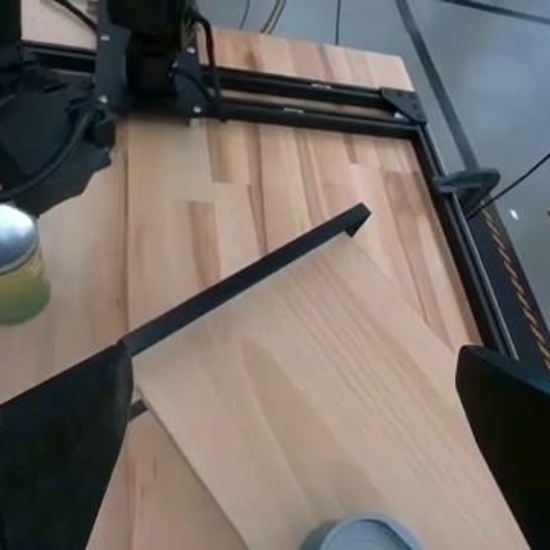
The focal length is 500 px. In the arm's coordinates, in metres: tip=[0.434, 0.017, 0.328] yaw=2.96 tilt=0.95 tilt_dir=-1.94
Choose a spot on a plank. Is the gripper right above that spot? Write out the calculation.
Plank: at (306, 375)
Going straight down, the gripper lands at: (164, 525)
Offset right in the image ≈ 0.070 m
Offset up in the image ≈ 0.075 m
Image right, in the arm's axes = (cos(yaw), sin(yaw)) = (cos(2.96), sin(2.96)) = (-0.984, 0.181)
Image up, in the arm's axes = (-sin(yaw), cos(yaw)) = (-0.181, -0.984)
Move = offset right × image right + offset up × image up = 0.070 × (-0.984, 0.181) + 0.075 × (-0.181, -0.984) = (-0.082, -0.061) m
New position = tip + move = (0.434, 0.017) + (-0.082, -0.061) = (0.352, -0.044) m
Distance to move = √((-0.082)² + (-0.061)²) = 0.102 m
Lined up (within 0.02 m)? 0.102 ≥ 0.02, so no
